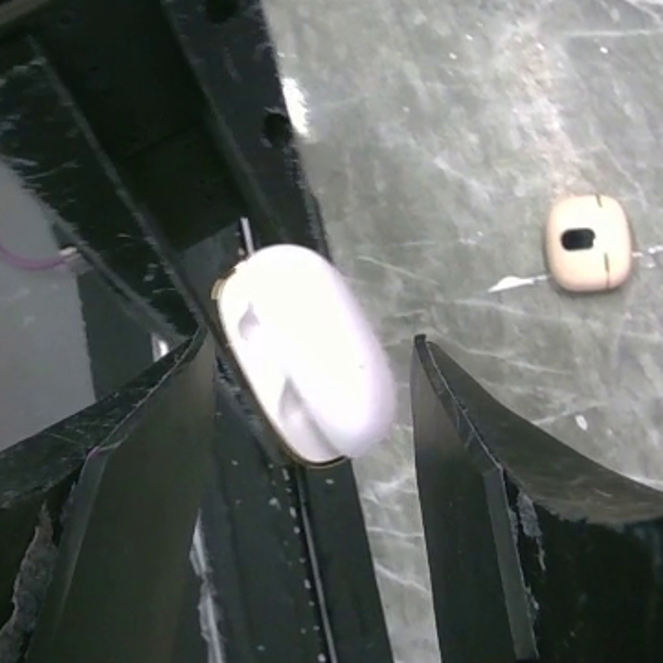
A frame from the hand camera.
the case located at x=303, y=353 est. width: 3 cm
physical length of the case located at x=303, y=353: 6 cm
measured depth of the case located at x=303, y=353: 17 cm
